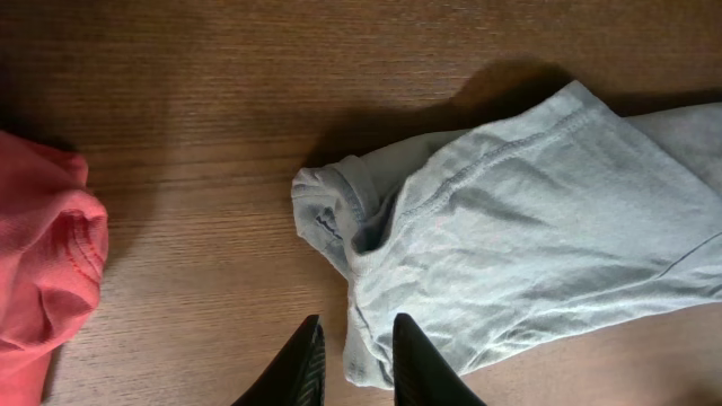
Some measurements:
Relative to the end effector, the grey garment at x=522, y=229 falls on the right.
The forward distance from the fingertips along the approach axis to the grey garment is 0.10 meters.
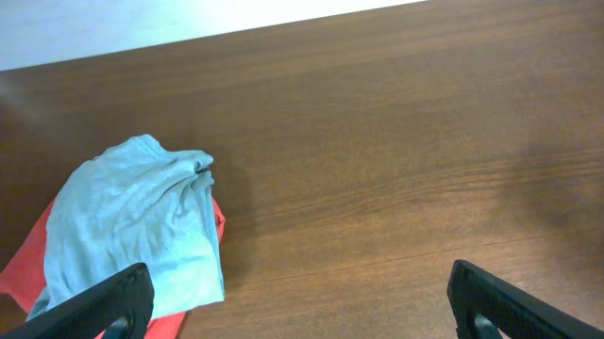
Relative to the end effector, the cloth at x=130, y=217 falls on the left.
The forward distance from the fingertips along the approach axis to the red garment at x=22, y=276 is 0.17 meters.
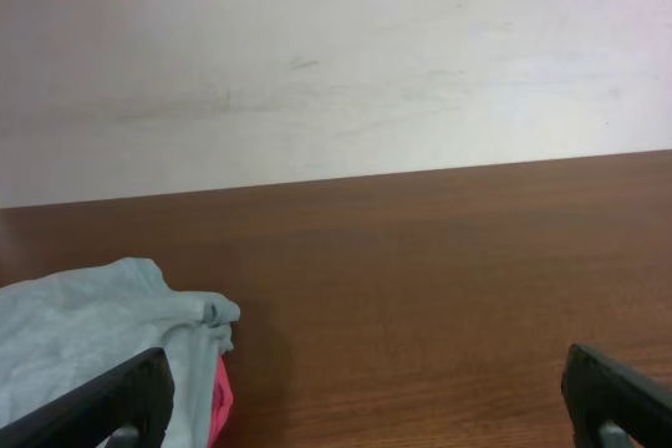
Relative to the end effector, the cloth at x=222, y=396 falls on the left.
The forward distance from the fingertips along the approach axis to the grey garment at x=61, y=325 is 0.11 meters.
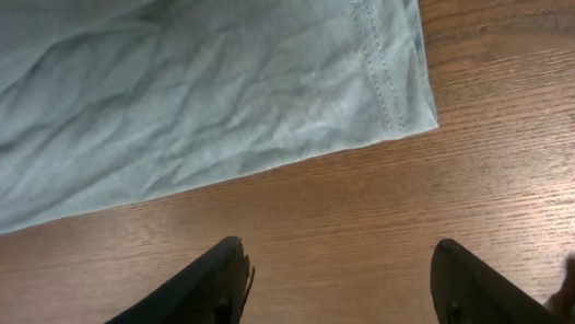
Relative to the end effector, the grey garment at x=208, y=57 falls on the left.
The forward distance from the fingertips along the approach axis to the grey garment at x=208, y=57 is 0.09 meters.
